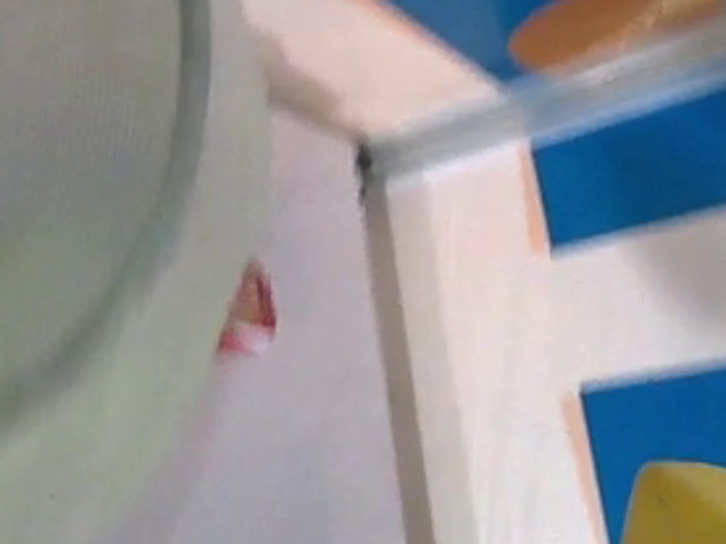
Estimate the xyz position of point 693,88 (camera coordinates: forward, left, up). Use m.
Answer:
(0.856, -0.258, 0.148)

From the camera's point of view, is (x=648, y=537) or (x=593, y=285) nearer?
(x=648, y=537)

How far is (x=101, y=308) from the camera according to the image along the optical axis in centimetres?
20.3

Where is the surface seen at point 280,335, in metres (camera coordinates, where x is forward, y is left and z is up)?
(0.757, 0.061, -0.044)

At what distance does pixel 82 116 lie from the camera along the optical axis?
274 millimetres

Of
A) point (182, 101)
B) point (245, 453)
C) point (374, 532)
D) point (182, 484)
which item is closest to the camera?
point (182, 101)

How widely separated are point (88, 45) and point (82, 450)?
13.7 cm

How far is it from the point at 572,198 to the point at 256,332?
365 millimetres

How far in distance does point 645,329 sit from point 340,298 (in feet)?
0.766

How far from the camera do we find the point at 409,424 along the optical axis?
35.99 inches

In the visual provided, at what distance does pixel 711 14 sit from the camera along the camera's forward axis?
82.2 cm

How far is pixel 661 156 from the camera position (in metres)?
0.864

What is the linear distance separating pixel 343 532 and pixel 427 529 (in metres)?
0.153

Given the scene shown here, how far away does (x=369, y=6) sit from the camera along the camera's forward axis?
2.439ft

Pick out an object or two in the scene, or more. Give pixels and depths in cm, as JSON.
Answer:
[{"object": "bin", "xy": [188, 72], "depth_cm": 25.3}]

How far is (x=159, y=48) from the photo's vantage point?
0.864 feet

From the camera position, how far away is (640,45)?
33.54 inches
